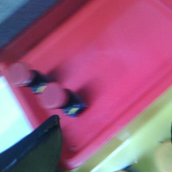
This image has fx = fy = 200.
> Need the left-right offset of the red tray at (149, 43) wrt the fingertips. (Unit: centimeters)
right by 5.3 cm
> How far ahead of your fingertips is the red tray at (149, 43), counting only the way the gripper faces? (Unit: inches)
approximately 9.4 in
